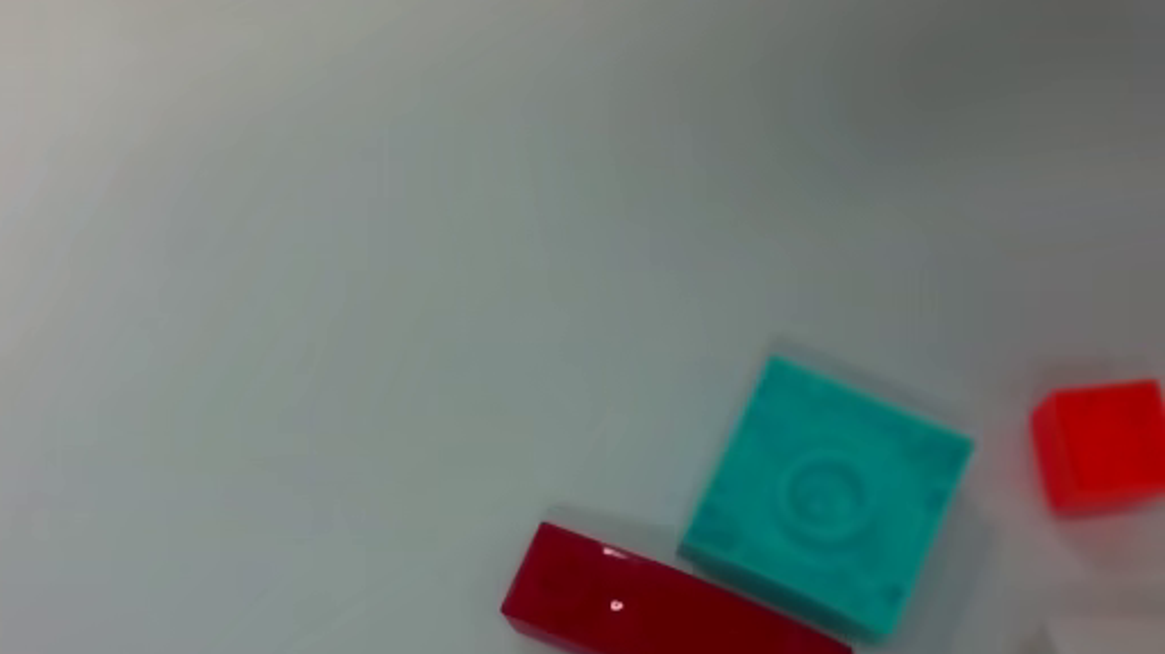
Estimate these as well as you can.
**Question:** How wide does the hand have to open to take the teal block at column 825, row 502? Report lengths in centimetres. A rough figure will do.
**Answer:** 3 cm

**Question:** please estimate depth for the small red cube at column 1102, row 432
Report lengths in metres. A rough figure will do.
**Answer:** 0.20 m.

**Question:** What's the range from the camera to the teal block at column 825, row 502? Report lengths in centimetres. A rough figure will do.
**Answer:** About 20 cm from the camera.

